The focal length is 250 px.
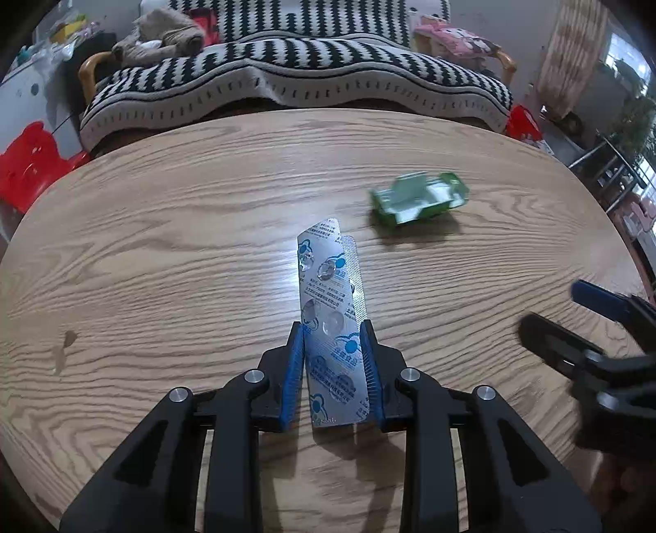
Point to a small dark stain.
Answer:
[68, 340]

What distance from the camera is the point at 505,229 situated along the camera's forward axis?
0.644ft

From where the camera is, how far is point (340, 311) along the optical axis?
11.5cm

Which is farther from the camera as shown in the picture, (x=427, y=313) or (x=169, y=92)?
(x=169, y=92)

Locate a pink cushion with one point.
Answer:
(455, 39)

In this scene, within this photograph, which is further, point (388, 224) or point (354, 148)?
point (354, 148)

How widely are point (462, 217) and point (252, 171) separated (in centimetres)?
18.8

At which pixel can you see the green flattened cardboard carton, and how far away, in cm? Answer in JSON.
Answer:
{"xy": [417, 199], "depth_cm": 17.1}

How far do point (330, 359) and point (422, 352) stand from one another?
0.058 meters

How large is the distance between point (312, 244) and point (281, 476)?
5.04 inches

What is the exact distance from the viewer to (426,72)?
596 millimetres

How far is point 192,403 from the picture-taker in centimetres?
6.1

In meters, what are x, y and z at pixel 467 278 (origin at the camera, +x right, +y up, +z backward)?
(0.098, -0.009, -0.161)

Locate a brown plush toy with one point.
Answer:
(163, 35)

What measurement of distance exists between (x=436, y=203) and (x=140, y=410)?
23.3 centimetres

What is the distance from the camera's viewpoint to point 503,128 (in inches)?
30.88

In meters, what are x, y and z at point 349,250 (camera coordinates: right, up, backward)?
(0.011, 0.008, -0.139)

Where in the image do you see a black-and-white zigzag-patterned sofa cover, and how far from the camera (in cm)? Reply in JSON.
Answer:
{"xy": [295, 78], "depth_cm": 55.4}

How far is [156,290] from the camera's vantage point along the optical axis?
0.444 feet

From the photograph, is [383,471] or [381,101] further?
[381,101]

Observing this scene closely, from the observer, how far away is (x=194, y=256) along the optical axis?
6.00 inches

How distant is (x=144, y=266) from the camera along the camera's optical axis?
0.144 meters

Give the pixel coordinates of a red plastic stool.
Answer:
(29,163)
